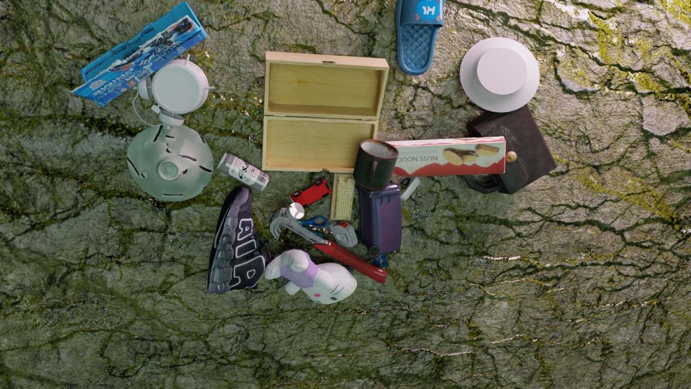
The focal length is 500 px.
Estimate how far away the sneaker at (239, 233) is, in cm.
109.0
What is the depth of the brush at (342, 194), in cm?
112.4
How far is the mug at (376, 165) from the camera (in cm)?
104.2
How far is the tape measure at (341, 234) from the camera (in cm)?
114.1
